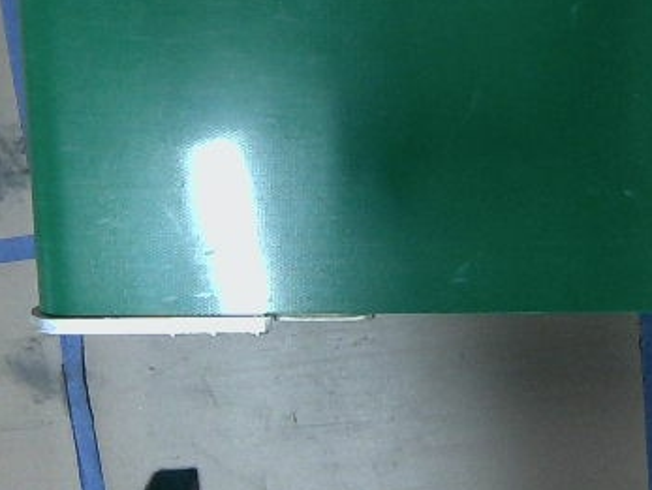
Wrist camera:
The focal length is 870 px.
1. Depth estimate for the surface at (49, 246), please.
It's 29.4 centimetres away.
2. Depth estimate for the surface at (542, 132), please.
It's 27.2 centimetres away.
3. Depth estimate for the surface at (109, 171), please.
It's 28.7 centimetres away.
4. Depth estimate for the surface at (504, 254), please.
It's 28.1 centimetres away.
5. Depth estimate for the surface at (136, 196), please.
It's 28.8 centimetres away.
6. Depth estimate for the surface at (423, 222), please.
It's 28.1 centimetres away.
